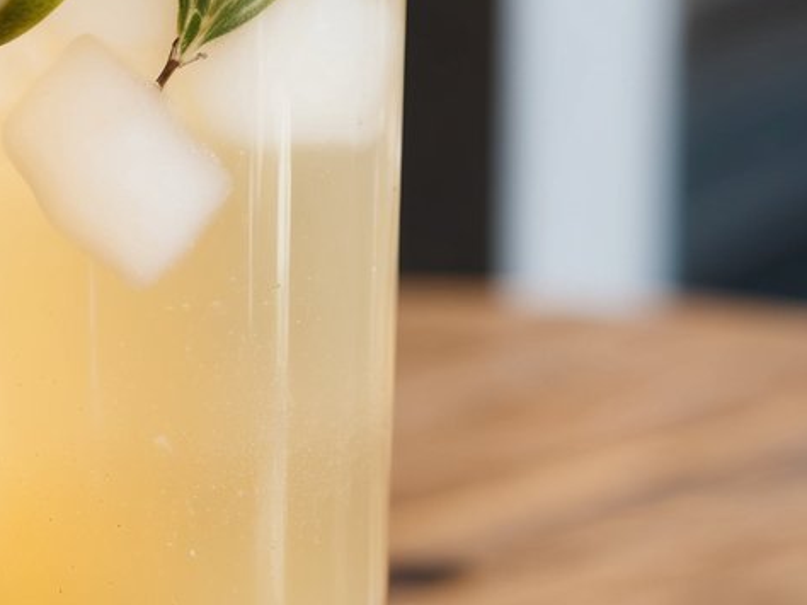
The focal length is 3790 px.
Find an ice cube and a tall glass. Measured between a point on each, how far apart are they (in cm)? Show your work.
Ice cube: pixel (114, 162), depth ≈ 52.0 cm
Tall glass: pixel (157, 304), depth ≈ 52.1 cm
Gap across the image ≈ 2.0 cm
Depth gap = 52.1 - 52.0 = 0.1 cm
Distance = sqrt(gap across the image^2 + depth gap^2) = sqrt(2.0^2 + 0.1^2) = 2.0 cm
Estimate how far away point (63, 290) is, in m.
0.52
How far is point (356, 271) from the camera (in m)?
0.54
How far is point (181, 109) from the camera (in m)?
0.52
